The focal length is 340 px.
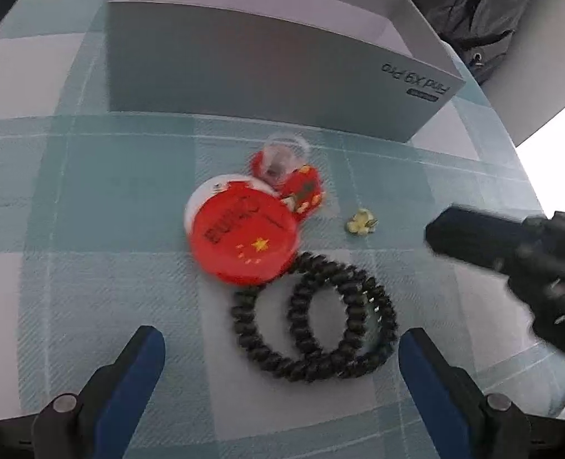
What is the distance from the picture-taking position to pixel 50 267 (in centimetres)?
11.0

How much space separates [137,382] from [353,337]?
0.08 m

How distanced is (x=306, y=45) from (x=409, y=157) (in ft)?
0.35

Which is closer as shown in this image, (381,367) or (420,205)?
(381,367)

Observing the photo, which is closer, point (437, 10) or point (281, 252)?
point (281, 252)

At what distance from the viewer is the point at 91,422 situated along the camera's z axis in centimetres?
6.1

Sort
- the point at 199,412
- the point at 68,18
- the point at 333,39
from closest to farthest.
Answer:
1. the point at 199,412
2. the point at 333,39
3. the point at 68,18

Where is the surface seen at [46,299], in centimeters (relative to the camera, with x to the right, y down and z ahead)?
(-8.8, 2.5, 10.4)

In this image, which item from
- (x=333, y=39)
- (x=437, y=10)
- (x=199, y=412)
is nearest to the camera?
(x=199, y=412)

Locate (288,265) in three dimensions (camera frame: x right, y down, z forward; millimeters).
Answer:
(3, 14, 136)

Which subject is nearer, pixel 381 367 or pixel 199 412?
pixel 199 412

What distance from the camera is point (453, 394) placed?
0.236ft

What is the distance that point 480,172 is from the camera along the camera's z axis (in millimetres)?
231

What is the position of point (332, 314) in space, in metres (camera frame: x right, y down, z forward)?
(0.022, 0.037, 0.144)

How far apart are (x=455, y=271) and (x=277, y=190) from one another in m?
0.11

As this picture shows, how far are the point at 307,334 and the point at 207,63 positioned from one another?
0.12 m

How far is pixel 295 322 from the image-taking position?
0.13 m

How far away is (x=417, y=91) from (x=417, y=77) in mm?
12

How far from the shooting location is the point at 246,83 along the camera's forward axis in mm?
150

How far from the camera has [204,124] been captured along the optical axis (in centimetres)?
16.3

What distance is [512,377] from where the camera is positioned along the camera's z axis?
163mm

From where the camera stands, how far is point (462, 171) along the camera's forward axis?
223 millimetres

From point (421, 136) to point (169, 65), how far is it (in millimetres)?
172
